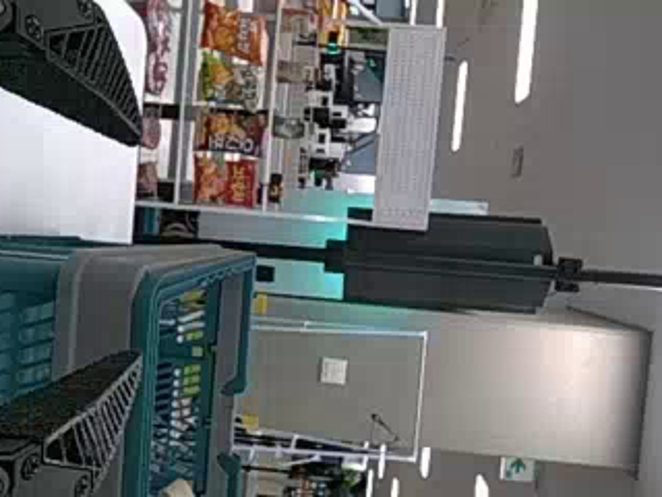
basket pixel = (199, 270)
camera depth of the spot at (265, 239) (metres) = 2.3
